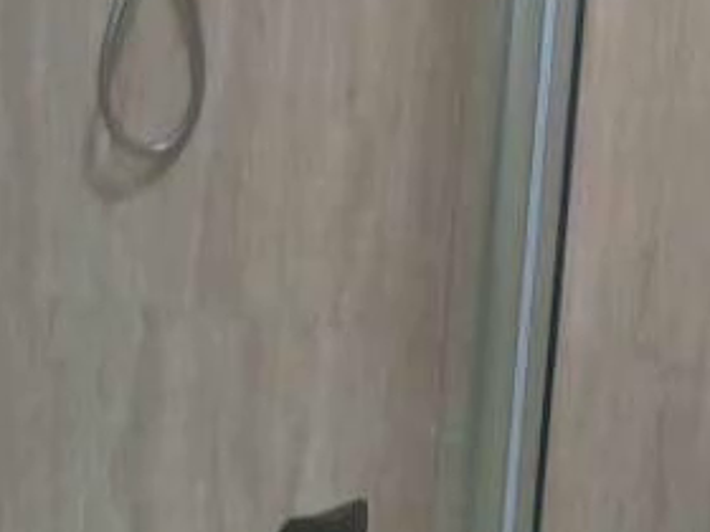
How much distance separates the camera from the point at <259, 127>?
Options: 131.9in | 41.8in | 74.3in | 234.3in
41.8in
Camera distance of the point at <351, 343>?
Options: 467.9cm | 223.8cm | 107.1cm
107.1cm
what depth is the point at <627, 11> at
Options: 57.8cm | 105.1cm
105.1cm
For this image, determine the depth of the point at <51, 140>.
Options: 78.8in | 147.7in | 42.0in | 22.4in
42.0in
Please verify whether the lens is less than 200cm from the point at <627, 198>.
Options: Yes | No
Yes
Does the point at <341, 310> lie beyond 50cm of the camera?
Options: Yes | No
Yes
